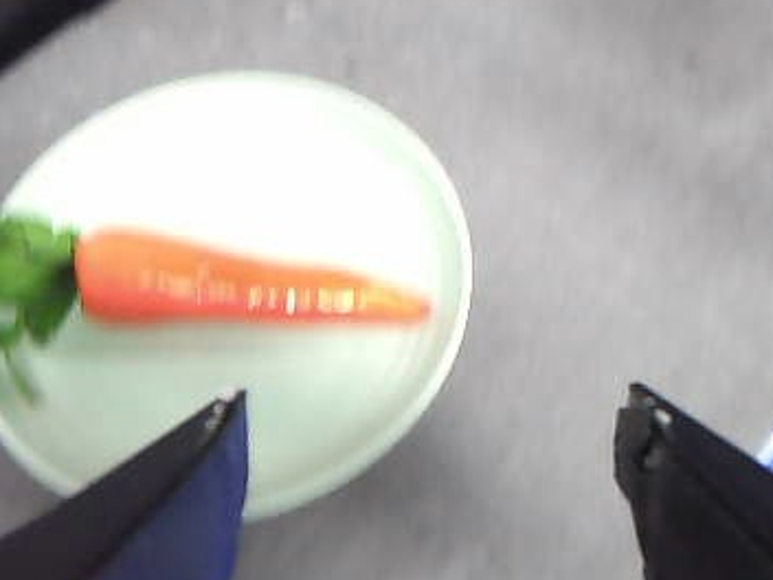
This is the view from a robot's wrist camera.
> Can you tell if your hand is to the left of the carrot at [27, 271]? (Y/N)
N.
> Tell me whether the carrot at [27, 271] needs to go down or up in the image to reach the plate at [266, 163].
Up.
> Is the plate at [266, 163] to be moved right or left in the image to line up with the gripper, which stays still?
Right.
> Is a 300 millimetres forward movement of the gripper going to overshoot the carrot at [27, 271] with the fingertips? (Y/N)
Y.
